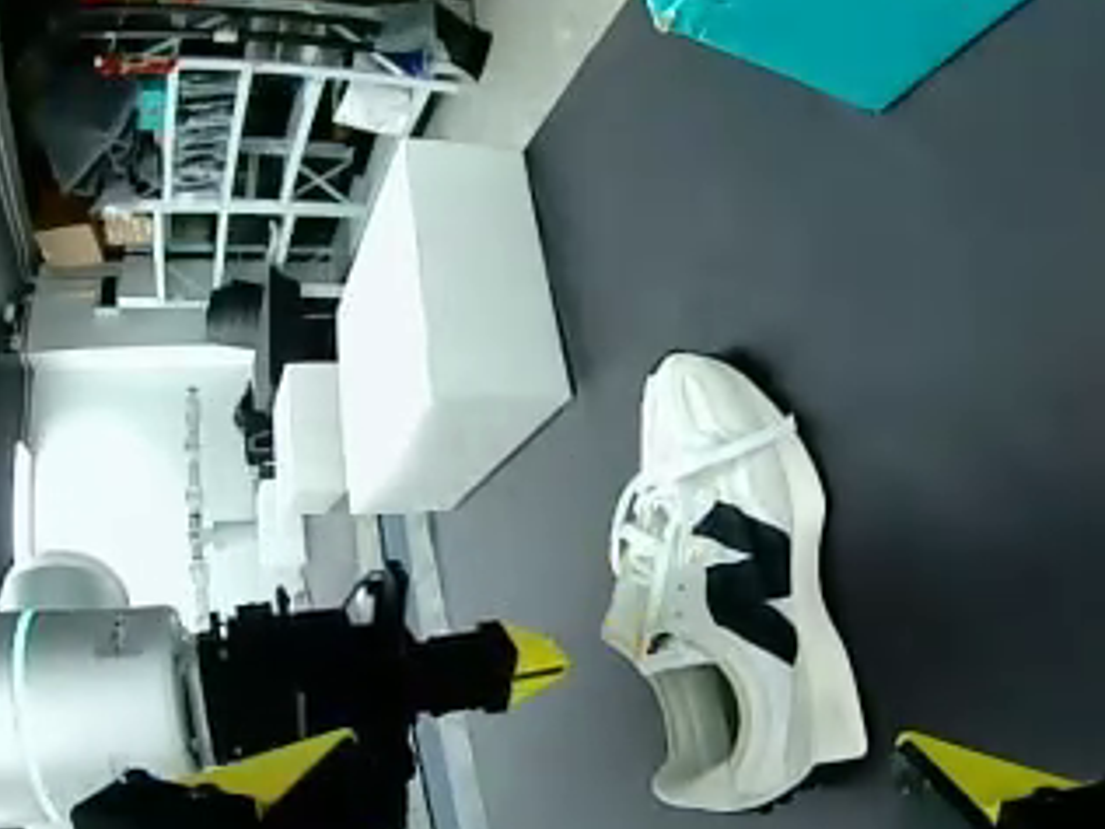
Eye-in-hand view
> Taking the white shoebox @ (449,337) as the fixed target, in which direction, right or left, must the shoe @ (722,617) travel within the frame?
left
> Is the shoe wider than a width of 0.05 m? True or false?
true
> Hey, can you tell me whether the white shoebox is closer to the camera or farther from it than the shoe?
farther
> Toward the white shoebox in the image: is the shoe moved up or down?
up
